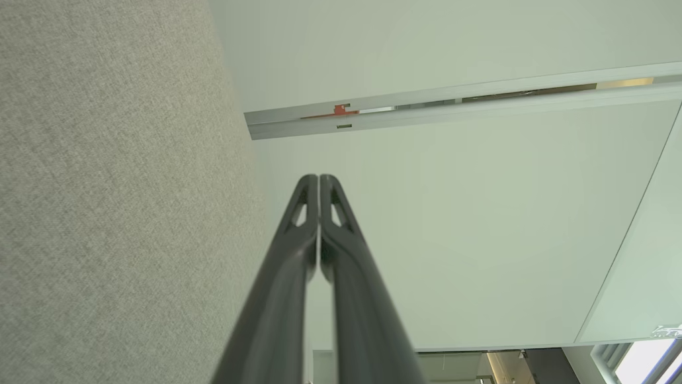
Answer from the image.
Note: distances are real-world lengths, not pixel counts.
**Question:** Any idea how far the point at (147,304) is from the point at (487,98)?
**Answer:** Approx. 72.7 cm

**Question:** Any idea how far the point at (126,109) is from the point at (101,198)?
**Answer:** Approx. 6.0 cm

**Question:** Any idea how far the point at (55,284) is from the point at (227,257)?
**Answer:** Approx. 18.0 cm

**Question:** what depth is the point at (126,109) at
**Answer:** Approx. 18.8 cm

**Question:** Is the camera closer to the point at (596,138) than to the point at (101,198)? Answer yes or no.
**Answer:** No

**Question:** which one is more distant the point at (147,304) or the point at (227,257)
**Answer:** The point at (227,257)

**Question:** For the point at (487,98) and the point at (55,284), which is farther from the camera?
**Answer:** The point at (487,98)

